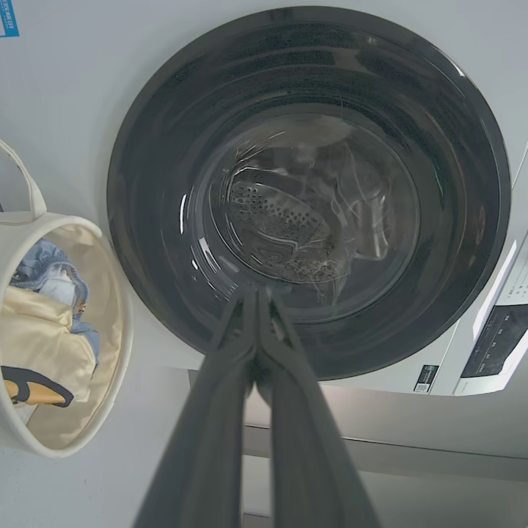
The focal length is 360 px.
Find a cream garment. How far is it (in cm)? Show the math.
Position in the image: (41, 345)
Edges: (35, 371), (63, 304)
Apparent span = sqrt((63 - 35)^2 + (371 - 304)^2) = 73 px
True span: about 8.4 cm
Depth = focal length * true span / apparent span = 360 * 8.4 / 73 = 41.4 cm
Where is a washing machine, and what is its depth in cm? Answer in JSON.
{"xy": [357, 155], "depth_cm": 44.3}
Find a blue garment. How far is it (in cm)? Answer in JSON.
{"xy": [44, 262], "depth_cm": 43.9}
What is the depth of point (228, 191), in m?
0.50
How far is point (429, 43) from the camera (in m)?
0.33
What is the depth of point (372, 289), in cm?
51.0
